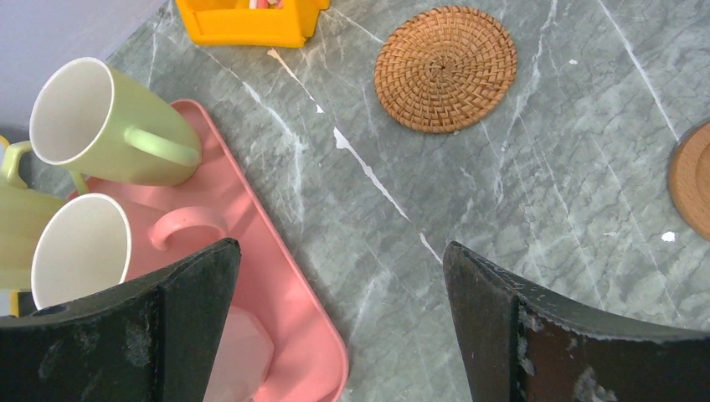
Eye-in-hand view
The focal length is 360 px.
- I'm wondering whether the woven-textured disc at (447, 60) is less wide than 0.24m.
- yes
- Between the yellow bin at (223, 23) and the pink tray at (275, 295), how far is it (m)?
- 0.237m
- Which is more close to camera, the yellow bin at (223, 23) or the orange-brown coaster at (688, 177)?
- the orange-brown coaster
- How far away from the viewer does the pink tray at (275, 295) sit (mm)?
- 283mm
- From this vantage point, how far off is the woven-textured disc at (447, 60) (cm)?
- 27.8cm
